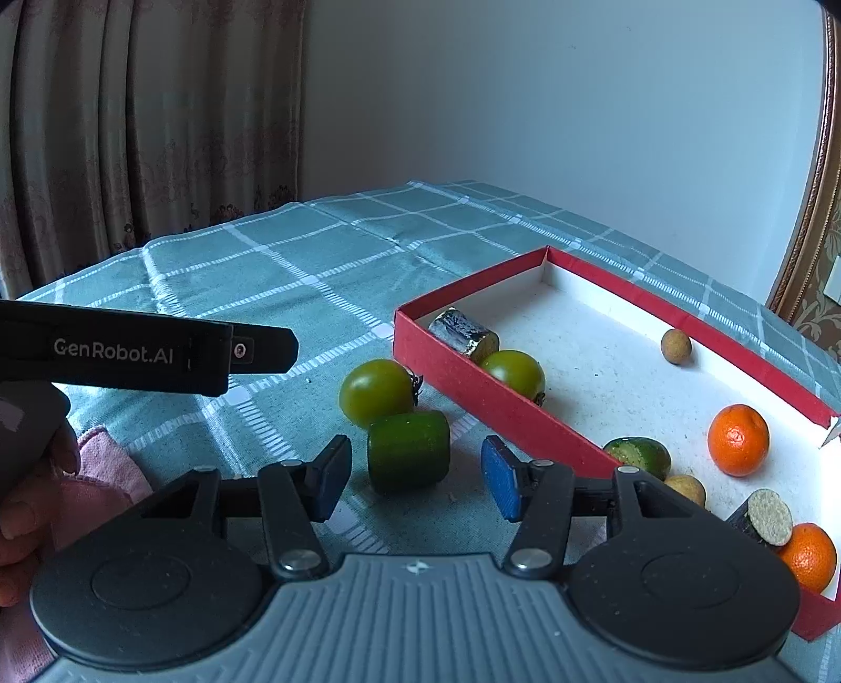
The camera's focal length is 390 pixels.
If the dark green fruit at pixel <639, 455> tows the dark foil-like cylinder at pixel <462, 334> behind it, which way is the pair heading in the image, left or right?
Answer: Right
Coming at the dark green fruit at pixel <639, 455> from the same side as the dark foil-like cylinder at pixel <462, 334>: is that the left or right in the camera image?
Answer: Left
